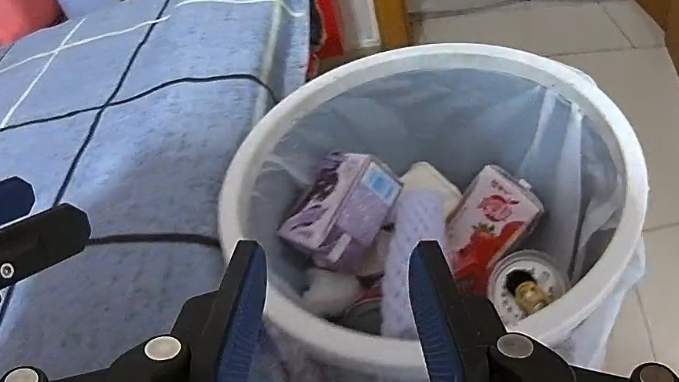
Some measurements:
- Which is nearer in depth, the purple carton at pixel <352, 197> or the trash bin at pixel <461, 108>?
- the purple carton
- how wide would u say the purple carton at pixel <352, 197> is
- 52 mm
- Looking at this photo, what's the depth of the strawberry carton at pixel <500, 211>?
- 311 mm
